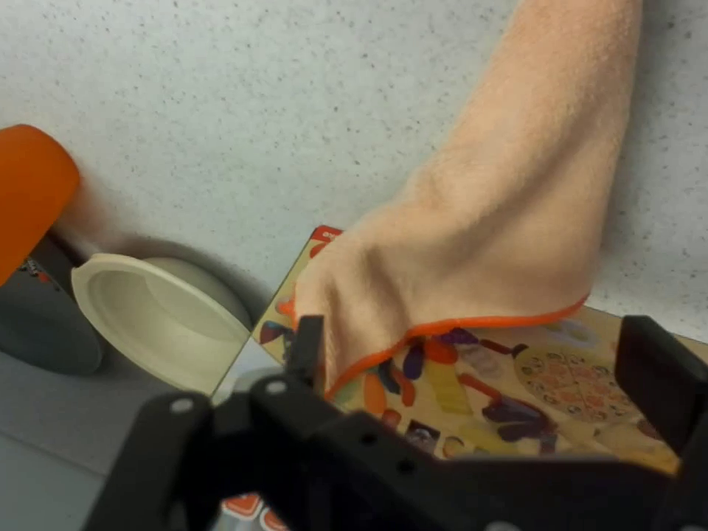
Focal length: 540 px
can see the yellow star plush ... No
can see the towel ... Yes
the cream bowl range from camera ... 432 mm
